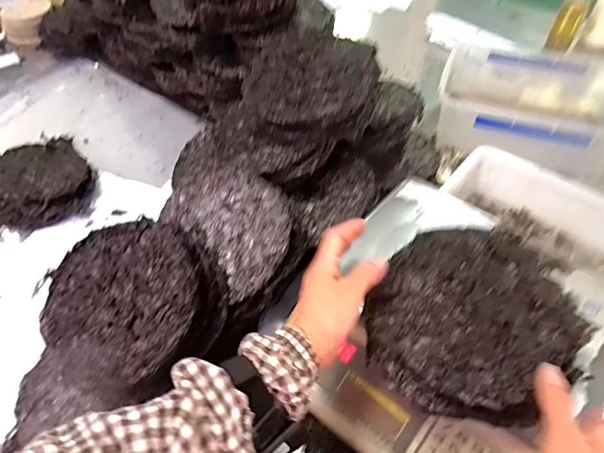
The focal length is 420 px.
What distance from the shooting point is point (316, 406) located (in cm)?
49.3

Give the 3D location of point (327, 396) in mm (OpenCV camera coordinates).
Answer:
(31, 199, 496)

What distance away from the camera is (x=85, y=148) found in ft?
3.453

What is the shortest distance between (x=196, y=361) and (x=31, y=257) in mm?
718

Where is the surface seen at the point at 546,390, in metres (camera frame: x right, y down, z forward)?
(0.189, 0.127, 0.323)

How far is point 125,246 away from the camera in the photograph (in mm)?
539

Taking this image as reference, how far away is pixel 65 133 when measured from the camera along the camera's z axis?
109.9 cm

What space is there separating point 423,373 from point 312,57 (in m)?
0.526

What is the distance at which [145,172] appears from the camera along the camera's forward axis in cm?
101.6

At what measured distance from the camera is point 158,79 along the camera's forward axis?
1.118 metres

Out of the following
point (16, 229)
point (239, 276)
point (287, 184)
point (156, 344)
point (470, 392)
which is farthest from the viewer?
point (16, 229)

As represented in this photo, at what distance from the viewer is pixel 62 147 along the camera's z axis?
3.228ft

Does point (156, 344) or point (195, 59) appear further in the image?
point (195, 59)

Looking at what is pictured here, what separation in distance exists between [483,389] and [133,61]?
114.6 centimetres

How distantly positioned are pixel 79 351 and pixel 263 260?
0.243 m

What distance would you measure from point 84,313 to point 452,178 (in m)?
0.662

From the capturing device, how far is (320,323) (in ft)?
1.211

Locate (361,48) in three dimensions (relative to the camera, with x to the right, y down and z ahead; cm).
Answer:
(9.6, -28.7, 68.1)

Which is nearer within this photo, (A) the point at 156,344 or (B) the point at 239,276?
(A) the point at 156,344

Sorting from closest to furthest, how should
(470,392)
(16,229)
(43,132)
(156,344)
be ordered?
(470,392) → (156,344) → (16,229) → (43,132)

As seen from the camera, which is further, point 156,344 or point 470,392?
point 156,344

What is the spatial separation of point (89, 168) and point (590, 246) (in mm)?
1077

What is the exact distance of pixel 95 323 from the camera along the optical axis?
51.2 cm
